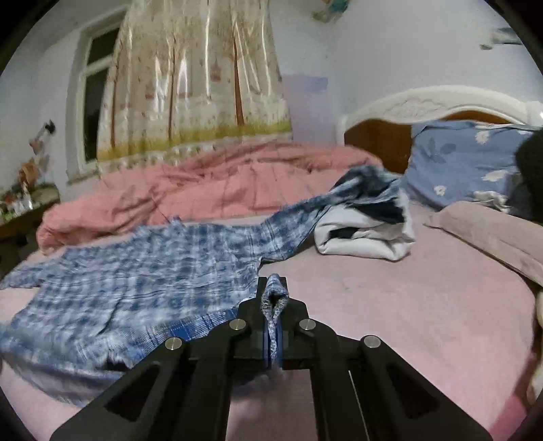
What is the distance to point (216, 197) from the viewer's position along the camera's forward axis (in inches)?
27.98

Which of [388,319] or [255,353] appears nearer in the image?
[255,353]

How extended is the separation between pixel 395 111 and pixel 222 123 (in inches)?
40.67

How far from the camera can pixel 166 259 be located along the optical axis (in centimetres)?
45.9

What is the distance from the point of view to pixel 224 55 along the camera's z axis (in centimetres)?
101.3

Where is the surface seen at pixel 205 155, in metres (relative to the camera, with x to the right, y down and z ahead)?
(-0.308, -0.344, 0.904)

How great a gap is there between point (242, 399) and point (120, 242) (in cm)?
66.2

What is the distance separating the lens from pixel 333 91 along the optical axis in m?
1.345

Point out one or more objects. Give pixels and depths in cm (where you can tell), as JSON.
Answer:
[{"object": "white folded garment", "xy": [367, 234], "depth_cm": 37.8}, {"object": "blue pillow", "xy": [465, 163]}]

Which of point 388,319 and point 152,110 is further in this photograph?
point 152,110

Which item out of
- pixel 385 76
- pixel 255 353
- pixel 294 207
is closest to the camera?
pixel 255 353

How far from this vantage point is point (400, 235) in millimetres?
345

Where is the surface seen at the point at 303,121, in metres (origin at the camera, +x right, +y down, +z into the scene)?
(0.233, -0.780, 1.371)

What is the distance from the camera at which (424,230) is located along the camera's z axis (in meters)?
0.448

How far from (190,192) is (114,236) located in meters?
0.365

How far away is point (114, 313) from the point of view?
0.254 meters

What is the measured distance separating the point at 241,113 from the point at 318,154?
0.683 m

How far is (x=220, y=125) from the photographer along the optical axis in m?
1.160
